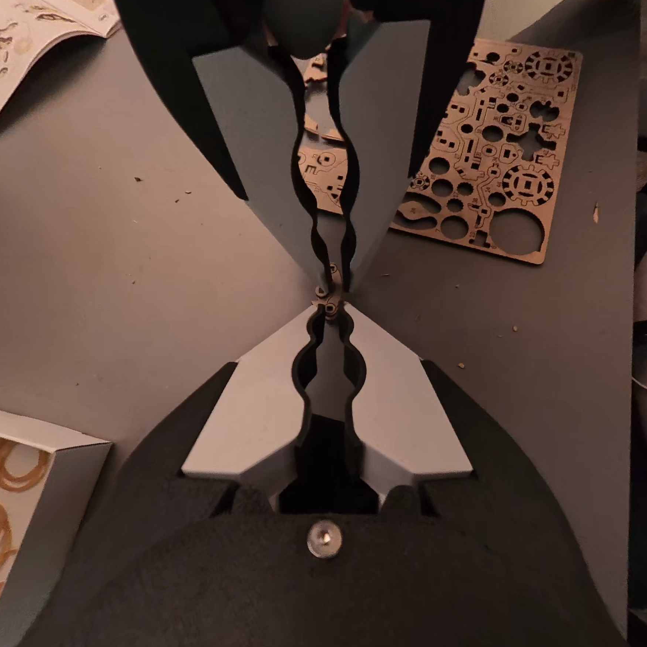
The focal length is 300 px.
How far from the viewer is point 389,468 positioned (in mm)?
64

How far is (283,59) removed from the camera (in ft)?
0.326

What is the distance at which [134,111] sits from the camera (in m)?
0.231

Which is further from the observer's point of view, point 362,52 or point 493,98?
point 493,98

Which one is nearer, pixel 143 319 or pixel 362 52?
pixel 362 52

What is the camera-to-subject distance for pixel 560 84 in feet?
0.653

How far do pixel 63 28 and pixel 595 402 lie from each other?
438 mm

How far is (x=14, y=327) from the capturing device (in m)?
0.189

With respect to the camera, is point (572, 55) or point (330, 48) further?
point (572, 55)

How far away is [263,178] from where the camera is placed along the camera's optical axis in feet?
0.351

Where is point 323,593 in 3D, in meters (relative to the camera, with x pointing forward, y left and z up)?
(0.043, 0.000, -0.040)

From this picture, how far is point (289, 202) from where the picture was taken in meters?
0.114

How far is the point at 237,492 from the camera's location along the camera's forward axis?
6.0cm

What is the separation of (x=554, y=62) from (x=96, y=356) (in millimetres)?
354

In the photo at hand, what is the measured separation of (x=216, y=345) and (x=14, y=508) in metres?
0.131

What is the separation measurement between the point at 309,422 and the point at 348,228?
0.294 feet

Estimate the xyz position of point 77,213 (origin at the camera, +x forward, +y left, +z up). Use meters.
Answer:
(0.210, 0.165, 0.074)
